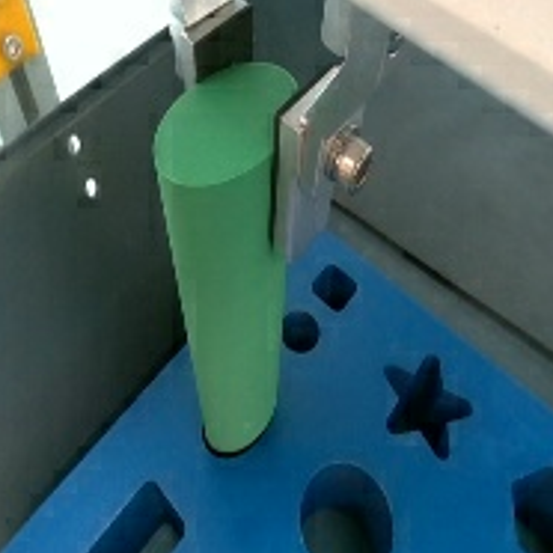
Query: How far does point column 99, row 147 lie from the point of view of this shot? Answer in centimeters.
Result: 23.3 cm
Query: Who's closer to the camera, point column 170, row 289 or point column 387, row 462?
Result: point column 387, row 462
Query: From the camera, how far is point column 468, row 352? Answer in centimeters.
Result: 26.7 cm
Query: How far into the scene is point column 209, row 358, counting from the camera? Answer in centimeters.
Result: 17.9 cm
